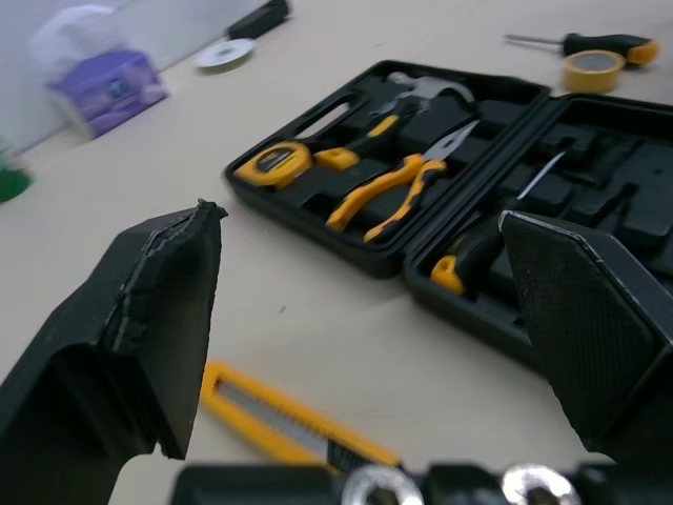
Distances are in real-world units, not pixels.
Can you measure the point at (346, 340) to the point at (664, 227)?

7 inches

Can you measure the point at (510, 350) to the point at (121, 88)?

22 inches

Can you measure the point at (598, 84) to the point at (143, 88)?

21 inches

